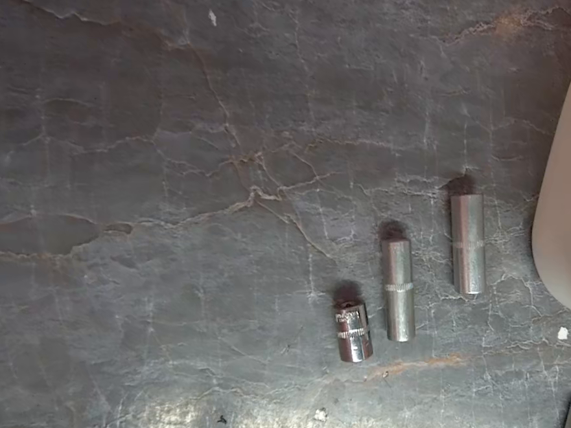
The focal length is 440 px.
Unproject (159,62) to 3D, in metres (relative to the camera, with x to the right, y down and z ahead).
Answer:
(-0.050, -0.060, 0.223)

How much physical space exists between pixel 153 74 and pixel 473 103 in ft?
0.489

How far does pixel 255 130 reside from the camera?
0.221 meters

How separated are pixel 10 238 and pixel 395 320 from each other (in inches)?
6.71

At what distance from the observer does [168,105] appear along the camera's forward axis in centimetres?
22.3

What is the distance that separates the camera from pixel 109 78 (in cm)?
22.4

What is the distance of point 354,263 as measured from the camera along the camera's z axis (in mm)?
219

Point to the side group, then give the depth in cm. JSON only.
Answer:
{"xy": [398, 286], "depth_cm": 21.2}

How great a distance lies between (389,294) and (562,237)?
87 mm

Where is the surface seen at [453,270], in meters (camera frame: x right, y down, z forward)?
(0.086, 0.027, 0.211)

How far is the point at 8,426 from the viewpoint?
22.7 cm

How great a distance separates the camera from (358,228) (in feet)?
0.718

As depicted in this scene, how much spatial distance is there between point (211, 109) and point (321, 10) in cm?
6.6

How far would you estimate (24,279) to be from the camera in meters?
0.226

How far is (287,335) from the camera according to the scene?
220 millimetres
